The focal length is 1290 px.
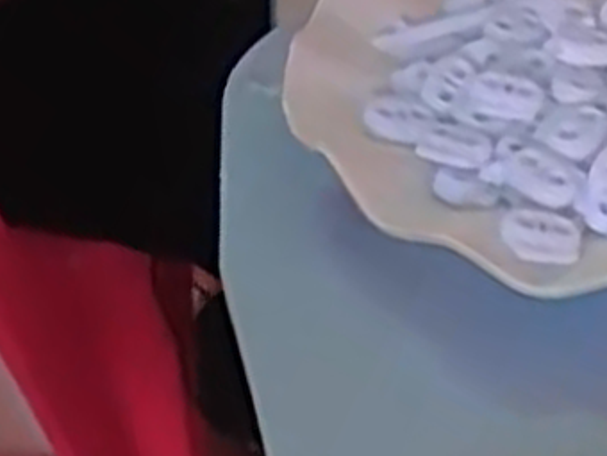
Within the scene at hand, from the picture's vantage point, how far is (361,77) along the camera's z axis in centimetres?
39.9

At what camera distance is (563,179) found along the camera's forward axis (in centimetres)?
35.8

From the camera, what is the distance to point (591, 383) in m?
0.329

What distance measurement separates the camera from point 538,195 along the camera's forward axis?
0.356 m

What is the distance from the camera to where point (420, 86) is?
397 mm

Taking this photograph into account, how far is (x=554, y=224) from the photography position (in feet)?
1.136

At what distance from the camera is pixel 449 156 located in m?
0.375
